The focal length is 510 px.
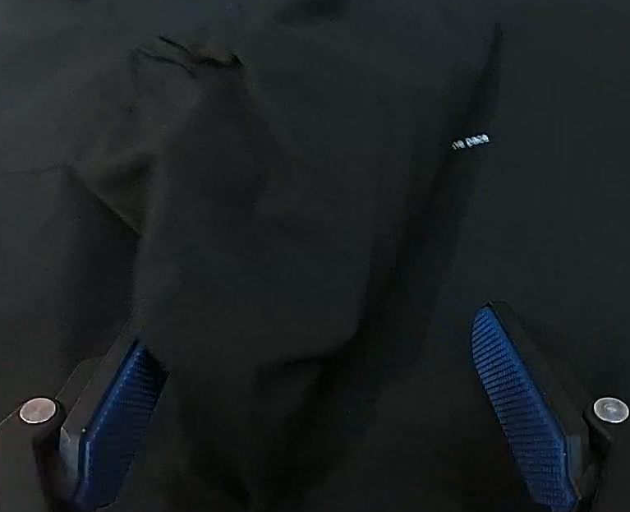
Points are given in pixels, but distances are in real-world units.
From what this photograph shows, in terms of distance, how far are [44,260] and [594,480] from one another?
0.165 m

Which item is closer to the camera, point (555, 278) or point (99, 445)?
point (99, 445)

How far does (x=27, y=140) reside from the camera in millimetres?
177

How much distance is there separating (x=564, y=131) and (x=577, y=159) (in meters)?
0.011

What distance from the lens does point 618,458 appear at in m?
0.069

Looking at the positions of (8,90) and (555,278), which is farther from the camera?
(8,90)

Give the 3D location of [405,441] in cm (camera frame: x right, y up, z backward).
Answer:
(2.3, -4.9, -13.2)

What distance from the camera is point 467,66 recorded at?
162 mm

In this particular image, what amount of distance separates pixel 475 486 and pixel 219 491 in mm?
67

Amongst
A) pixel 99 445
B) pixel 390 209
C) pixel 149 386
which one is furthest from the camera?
pixel 390 209

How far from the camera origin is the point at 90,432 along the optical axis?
0.257 ft

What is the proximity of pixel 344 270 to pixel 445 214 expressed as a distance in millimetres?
38

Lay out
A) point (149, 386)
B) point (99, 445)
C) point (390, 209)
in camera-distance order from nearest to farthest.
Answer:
point (99, 445) < point (149, 386) < point (390, 209)

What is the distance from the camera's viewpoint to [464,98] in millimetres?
158

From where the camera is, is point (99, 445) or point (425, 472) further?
point (425, 472)

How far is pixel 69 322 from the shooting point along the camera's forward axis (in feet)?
0.500

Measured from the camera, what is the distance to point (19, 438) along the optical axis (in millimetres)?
74

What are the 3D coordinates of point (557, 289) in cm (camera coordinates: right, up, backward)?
(6.9, -1.1, -13.9)

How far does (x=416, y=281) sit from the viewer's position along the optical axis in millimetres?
149

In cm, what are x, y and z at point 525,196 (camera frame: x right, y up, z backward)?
(6.4, 1.7, -15.1)

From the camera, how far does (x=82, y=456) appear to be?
75mm

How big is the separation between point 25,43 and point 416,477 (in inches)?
8.76

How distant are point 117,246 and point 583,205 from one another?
0.146 m
